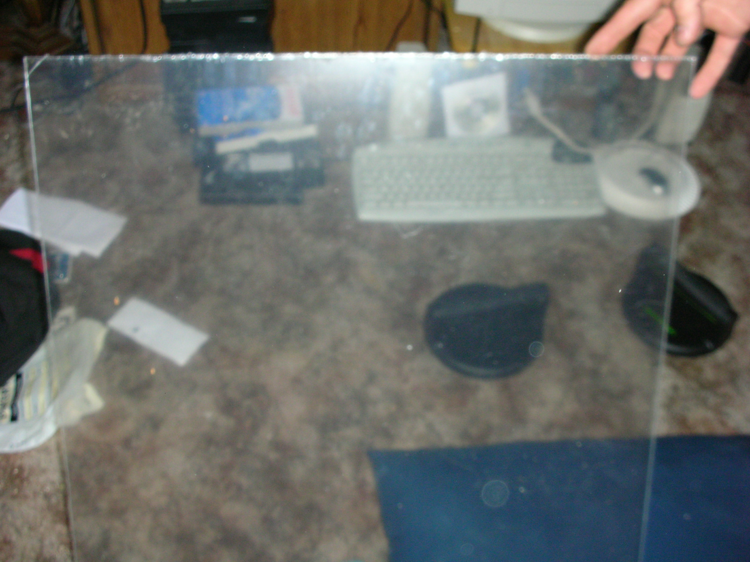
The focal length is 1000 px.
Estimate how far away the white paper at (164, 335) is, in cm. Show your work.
Endpoints: (119, 309), (196, 351)
Physical span ≈ 14.4 cm
Span in the image = √((196 − 119)² + (351 − 309)²) = 88 px
Distance from the camera = focal length × physical span / span in the image = 1000 × 14.4 / 88 = 163.6 cm
